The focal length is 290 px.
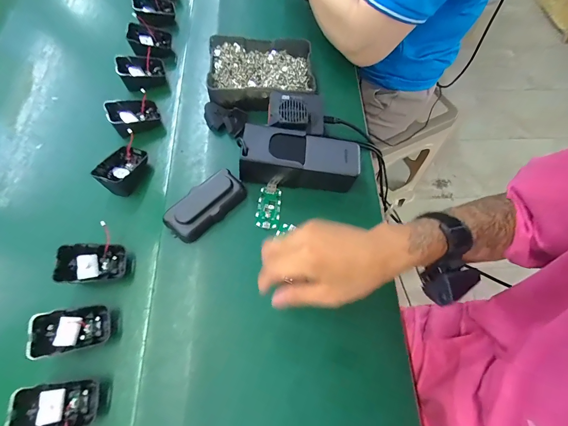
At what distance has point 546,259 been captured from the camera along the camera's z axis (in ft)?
1.065

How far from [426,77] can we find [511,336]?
48.5 centimetres

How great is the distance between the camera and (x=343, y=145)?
383 millimetres

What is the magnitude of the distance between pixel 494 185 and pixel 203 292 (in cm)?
140.3

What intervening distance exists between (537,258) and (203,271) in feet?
1.290

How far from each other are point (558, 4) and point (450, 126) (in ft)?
5.182

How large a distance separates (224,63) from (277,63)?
83mm

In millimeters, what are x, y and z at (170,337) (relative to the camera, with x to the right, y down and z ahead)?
(-129, 140, 326)

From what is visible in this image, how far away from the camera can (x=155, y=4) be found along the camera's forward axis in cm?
53.0

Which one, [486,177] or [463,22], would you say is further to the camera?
[486,177]

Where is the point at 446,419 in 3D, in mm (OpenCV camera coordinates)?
(202, 256, 357)

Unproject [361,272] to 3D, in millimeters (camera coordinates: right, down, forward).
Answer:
(70, 53, 258)

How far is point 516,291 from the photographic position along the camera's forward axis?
33.8 centimetres

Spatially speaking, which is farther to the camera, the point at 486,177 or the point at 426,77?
the point at 486,177

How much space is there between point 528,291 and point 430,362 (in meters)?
0.160

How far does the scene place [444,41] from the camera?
54.0 cm

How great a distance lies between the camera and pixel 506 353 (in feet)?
1.156

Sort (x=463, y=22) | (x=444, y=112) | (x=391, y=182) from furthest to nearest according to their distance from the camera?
1. (x=391, y=182)
2. (x=444, y=112)
3. (x=463, y=22)

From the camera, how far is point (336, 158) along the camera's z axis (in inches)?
14.79

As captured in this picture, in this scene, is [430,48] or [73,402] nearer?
[73,402]

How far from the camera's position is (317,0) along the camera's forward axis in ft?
1.489

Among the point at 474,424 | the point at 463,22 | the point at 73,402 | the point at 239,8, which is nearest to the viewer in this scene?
the point at 73,402

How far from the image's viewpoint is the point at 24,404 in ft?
0.889
